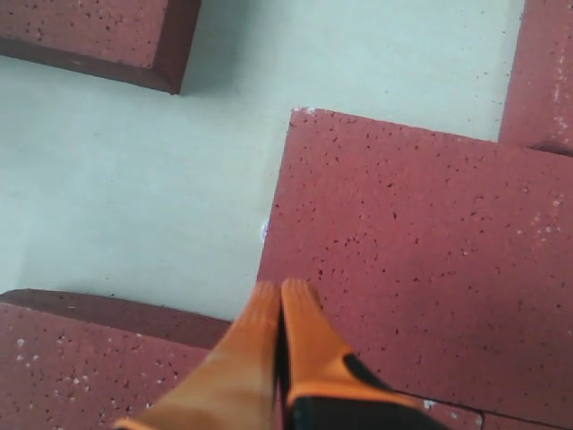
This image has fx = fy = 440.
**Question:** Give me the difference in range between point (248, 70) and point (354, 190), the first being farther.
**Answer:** 5.3 centimeters

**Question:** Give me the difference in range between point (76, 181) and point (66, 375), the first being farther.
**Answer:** 5.2 centimeters

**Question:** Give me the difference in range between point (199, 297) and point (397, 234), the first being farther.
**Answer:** 5.3 centimeters

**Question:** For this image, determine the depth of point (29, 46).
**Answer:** 21.2 centimeters

